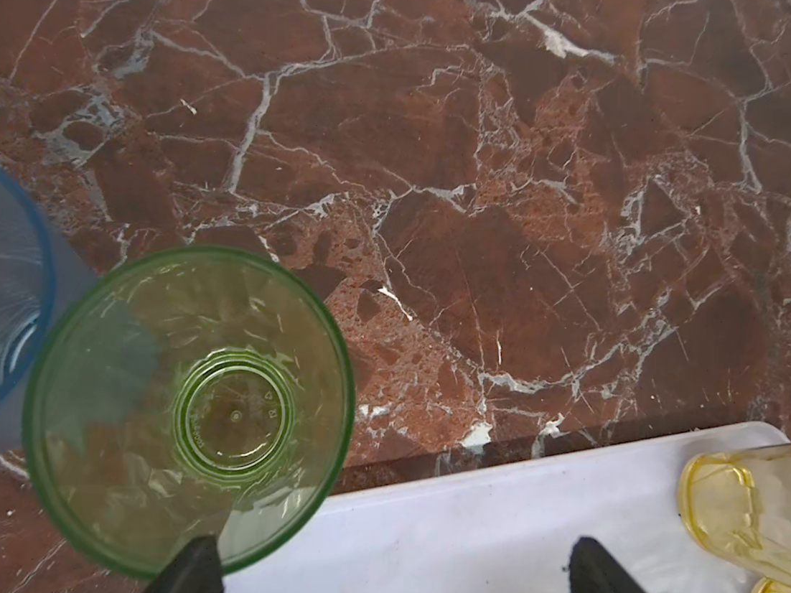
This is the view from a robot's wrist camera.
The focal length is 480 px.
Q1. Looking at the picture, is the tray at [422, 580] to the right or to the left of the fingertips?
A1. Right.

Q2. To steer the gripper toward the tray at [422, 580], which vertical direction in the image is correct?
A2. Down.

